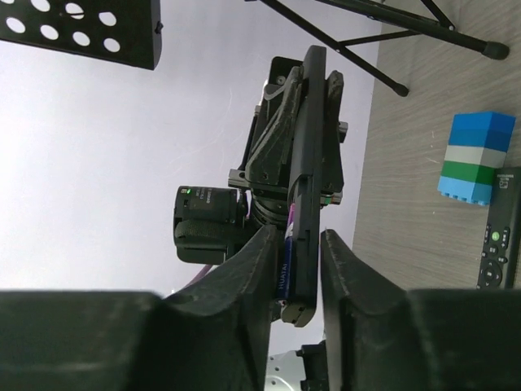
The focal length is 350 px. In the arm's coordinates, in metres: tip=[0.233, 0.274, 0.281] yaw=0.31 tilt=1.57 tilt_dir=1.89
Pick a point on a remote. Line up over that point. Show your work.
Remote: at (497, 257)
Going straight down, the gripper lands at: (297, 236)
Error right in the image ≈ -0.129 m, ignoring height (the point only appears right of the landing spot because of the viewpoint)
Error up in the image ≈ 0.097 m, ignoring height (the point only appears below the landing spot because of the viewpoint)
Image right, in the arm's axes = (cos(yaw), sin(yaw)) = (cos(0.31), sin(0.31)) = (0.952, 0.305)
Image up, in the arm's axes = (-sin(yaw), cos(yaw)) = (-0.305, 0.952)
Move = error right * image right + error up * image up = -0.129 * (0.952, 0.305) + 0.097 * (-0.305, 0.952) = (-0.152, 0.053) m
Goal = tip + move = (0.233, 0.274) + (-0.152, 0.053) = (0.081, 0.327) m
Distance to move = sqrt((-0.152)^2 + 0.053^2) = 0.161 m
Lined up before moving (within 0.02 m)? 0.161 >= 0.02, so no
